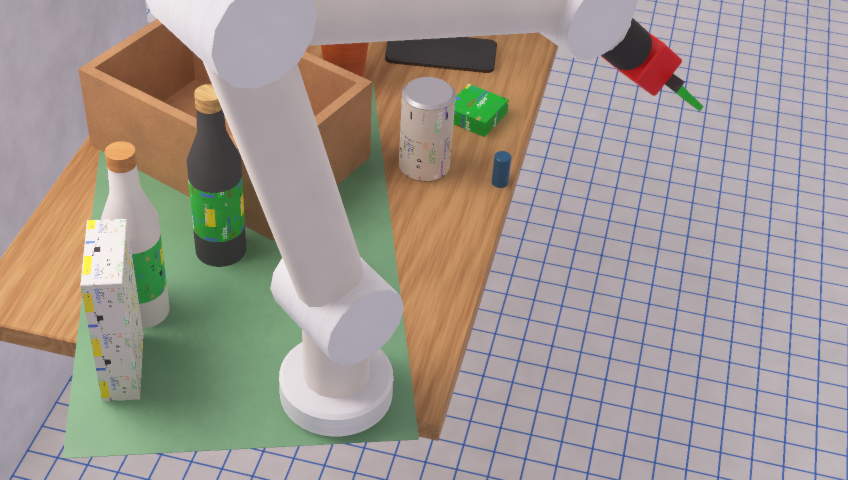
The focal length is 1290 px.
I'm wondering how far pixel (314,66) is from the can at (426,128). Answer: 0.17 m
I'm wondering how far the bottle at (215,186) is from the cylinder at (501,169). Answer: 0.38 m
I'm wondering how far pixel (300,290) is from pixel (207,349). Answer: 0.24 m
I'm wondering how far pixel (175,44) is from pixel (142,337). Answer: 0.47 m
